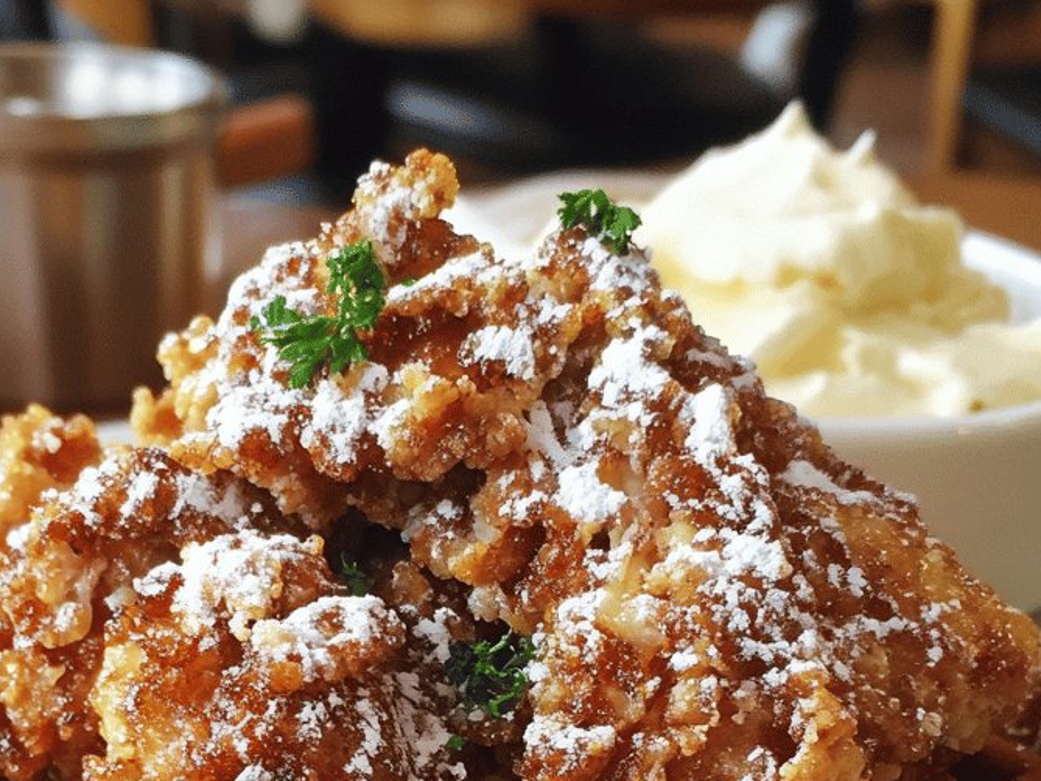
the parsley garnish at (327,330) breadth (cm): 1.7
closer to viewer the metal cup at (42,213) vs the parsley garnish at (327,330): parsley garnish
